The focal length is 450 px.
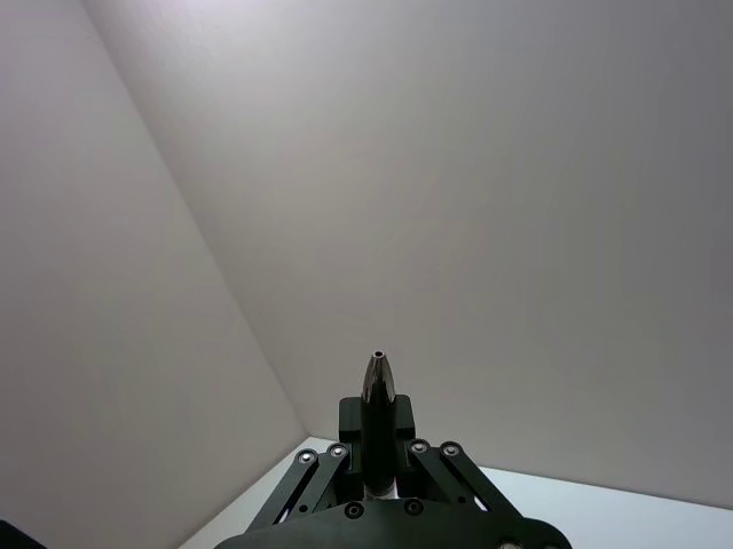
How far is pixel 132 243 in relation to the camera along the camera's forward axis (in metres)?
0.81

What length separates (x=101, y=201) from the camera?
78.7cm

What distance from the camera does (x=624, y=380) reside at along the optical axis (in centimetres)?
45.9

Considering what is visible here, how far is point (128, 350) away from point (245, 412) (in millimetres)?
265

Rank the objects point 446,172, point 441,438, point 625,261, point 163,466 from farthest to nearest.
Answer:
point 163,466, point 441,438, point 446,172, point 625,261

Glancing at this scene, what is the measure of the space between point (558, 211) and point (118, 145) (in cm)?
76.3

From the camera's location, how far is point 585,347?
471mm

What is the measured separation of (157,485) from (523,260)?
0.75 meters

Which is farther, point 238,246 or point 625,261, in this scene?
point 238,246

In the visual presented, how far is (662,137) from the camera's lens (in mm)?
343

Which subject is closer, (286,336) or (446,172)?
(446,172)

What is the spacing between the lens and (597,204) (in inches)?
15.64

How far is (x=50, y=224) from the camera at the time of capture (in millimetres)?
734

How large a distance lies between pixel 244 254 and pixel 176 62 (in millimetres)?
344

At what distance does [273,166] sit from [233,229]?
0.22 metres

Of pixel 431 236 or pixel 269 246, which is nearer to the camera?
pixel 431 236

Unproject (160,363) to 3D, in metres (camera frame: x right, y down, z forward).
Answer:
(-0.376, 0.163, 0.828)

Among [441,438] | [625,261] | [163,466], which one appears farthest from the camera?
[163,466]

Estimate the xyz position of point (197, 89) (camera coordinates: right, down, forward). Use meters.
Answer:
(-0.268, -0.297, 0.718)

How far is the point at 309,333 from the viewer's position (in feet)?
2.76

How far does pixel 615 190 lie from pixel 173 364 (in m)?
0.77

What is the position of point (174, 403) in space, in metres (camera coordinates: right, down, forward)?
(-0.355, 0.240, 0.838)

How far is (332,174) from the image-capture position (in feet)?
1.99
